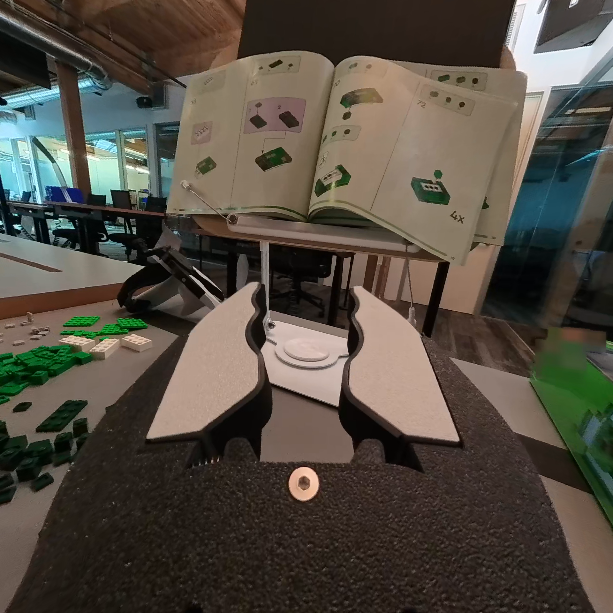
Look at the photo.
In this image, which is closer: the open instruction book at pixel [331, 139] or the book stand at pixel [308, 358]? Looks like the open instruction book.
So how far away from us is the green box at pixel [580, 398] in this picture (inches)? 9.1 inches or so.
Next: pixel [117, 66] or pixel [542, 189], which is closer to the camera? pixel [542, 189]
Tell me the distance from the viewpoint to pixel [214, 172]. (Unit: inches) Pixel [214, 172] sits about 11.8 inches away.
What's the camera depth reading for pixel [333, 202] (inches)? Pixel [333, 202] sits about 8.8 inches away.
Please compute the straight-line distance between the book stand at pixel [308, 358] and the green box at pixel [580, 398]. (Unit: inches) I get 10.2 inches.
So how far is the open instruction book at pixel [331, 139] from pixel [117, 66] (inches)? I'd say 240.6 inches.
